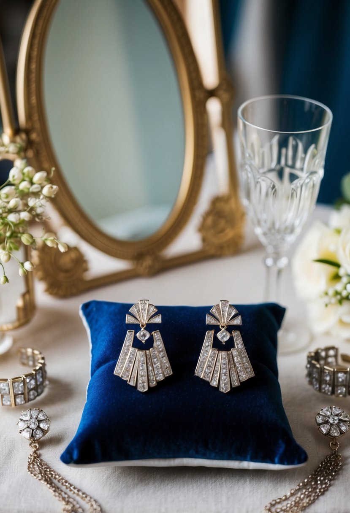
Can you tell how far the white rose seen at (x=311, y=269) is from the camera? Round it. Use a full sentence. The z-distance from the camera to the white rose seen at (x=311, y=269) is 56cm.
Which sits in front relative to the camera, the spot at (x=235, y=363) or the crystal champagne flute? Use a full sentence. Comparing how far the spot at (x=235, y=363) and the crystal champagne flute are from the camera, the nearer is the spot at (x=235, y=363).
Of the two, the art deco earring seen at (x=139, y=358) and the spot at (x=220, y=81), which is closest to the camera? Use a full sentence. Between the art deco earring seen at (x=139, y=358) and the spot at (x=220, y=81), the one that comes first in depth is the art deco earring seen at (x=139, y=358).
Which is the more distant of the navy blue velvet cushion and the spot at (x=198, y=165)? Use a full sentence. Between the navy blue velvet cushion and the spot at (x=198, y=165), the more distant from the lens is the spot at (x=198, y=165).
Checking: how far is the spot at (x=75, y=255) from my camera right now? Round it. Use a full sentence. The distance from the camera to the spot at (x=75, y=255) comes out to 59cm.
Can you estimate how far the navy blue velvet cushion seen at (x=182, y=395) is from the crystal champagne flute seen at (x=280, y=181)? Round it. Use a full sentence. The segment joining the crystal champagne flute seen at (x=280, y=181) and the navy blue velvet cushion seen at (x=182, y=395) has a length of 18cm.
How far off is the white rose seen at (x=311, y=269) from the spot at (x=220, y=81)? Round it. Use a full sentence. The actual distance between the spot at (x=220, y=81) and the white rose seen at (x=311, y=269) is close to 16cm.
